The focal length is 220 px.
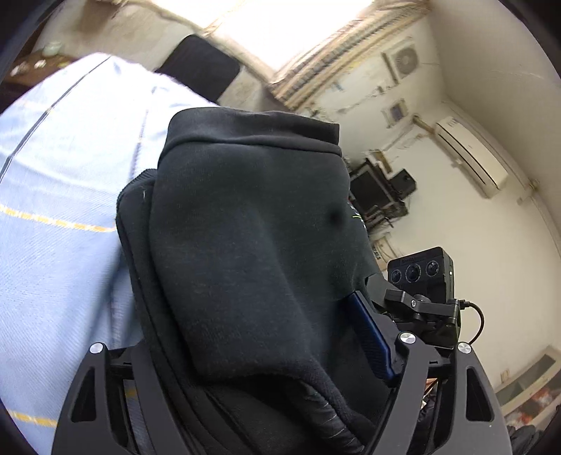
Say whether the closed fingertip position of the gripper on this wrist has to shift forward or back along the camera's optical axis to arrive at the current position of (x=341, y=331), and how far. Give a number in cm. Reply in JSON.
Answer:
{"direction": "back", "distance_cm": 2.7}

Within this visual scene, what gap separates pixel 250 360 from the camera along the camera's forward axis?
0.062 metres

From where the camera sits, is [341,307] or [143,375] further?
[341,307]

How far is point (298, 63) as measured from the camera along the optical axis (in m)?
1.005

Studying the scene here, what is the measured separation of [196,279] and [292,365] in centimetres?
4.5

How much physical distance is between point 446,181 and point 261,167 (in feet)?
6.660

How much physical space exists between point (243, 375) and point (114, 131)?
30.9 cm

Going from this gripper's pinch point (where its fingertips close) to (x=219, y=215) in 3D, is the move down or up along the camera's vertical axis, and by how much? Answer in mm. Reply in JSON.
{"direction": "up", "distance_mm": 44}

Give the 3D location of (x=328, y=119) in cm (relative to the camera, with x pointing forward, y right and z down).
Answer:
(149.7, 36.7, -94.5)

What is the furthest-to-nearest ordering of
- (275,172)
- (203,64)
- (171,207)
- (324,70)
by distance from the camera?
(324,70)
(203,64)
(275,172)
(171,207)

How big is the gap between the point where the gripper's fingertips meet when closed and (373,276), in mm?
61

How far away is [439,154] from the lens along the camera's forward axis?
1.495 meters

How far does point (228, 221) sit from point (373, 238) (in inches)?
71.07

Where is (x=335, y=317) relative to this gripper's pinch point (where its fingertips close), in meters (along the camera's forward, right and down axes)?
(-0.025, 0.028, 0.007)

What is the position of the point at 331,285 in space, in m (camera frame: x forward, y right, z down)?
(0.112, 0.026, 0.025)

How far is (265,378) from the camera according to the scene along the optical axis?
0.218 feet

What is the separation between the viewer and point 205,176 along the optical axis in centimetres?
8.8

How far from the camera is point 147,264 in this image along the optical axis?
75 mm

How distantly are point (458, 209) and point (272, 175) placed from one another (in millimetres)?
1944

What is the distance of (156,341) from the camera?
65 millimetres

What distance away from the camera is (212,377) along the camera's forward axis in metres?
0.061

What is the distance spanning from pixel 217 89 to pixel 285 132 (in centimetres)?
127.9

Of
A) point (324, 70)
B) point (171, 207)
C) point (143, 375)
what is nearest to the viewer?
point (143, 375)

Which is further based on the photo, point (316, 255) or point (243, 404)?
point (316, 255)

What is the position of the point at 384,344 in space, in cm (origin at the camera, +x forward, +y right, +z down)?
(7.6, 4.4, 4.5)

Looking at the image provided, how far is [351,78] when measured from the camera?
1.215m

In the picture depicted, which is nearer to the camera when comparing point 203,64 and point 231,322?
point 231,322
